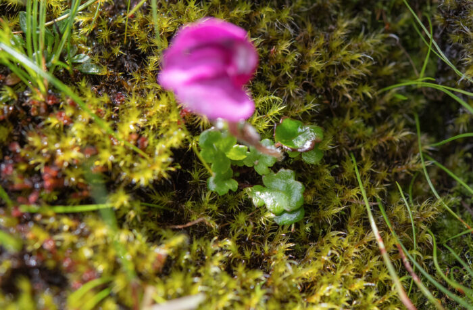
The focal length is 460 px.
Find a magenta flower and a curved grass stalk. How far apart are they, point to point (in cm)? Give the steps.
Magenta flower: pixel (211, 69), depth ≈ 7.8 cm
Curved grass stalk: pixel (413, 229), depth ≈ 9.9 cm
Gap across the image ≈ 5.2 cm
Depth gap = 9.9 − 7.8 = 2.1 cm
Total distance = √(gap across the image² + depth gap²) = √(5.2² + 2.1²) = 5.6 cm
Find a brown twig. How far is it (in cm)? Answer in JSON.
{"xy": [189, 224], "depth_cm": 9.5}
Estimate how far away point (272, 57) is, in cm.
11.3
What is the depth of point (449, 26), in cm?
11.8
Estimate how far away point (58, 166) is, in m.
0.09
